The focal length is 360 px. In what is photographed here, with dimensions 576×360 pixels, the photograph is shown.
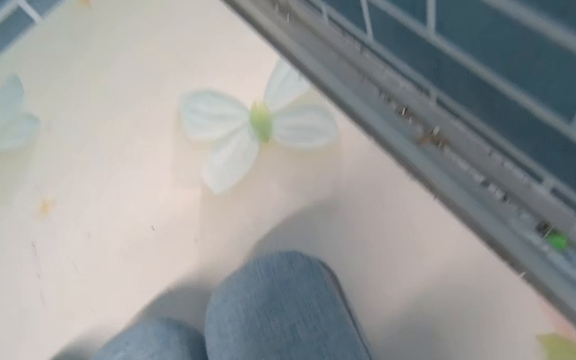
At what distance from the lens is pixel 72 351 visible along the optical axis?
20.9cm

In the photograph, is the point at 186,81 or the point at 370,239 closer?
the point at 370,239

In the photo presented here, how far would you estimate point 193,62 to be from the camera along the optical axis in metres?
0.290

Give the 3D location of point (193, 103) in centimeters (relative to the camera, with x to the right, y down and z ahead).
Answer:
(-6.5, -4.7, 27.0)

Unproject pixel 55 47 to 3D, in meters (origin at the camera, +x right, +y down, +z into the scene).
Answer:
(-0.207, -0.107, 0.365)

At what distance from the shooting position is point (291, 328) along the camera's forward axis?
5.29 inches

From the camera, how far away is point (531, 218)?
0.698ft

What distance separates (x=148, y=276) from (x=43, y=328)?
0.076m

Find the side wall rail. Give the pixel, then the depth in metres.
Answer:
(522, 180), 0.220 metres

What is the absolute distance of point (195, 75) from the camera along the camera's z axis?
11.12 inches

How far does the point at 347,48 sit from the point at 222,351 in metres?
0.248

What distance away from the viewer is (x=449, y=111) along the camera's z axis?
0.254m

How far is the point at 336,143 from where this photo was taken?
0.709 feet

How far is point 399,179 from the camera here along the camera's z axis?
0.193 m

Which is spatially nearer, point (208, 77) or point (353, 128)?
point (353, 128)

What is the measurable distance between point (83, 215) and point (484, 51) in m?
0.266

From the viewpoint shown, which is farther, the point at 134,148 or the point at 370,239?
the point at 134,148

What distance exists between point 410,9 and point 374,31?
48 millimetres
